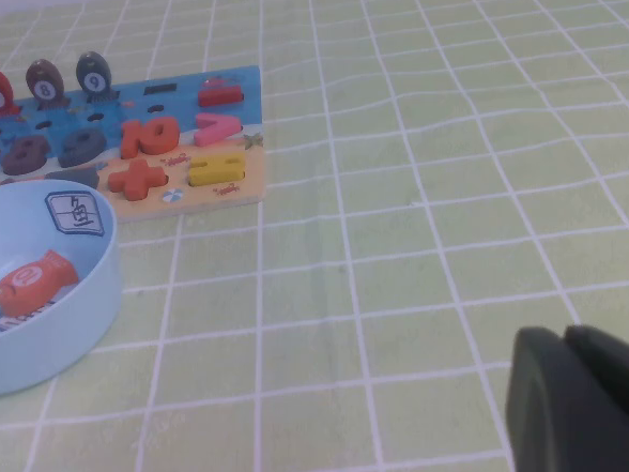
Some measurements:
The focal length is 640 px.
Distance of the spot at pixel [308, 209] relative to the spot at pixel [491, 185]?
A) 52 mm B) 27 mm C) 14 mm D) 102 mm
D)
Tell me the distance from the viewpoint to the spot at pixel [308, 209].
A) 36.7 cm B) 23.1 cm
A)
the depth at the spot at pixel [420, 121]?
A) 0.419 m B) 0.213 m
A)
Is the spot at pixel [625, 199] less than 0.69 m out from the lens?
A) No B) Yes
B)
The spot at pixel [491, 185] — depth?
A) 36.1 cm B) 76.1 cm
A)
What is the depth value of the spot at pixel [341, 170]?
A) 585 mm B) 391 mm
B)
